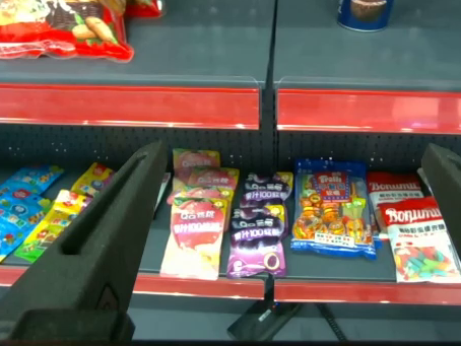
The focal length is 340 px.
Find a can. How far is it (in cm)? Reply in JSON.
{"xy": [360, 16], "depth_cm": 40.6}
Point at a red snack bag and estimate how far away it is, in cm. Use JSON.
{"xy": [52, 17], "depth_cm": 35.4}
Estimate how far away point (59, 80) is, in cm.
33.5
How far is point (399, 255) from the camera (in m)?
0.63
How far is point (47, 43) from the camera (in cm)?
36.3
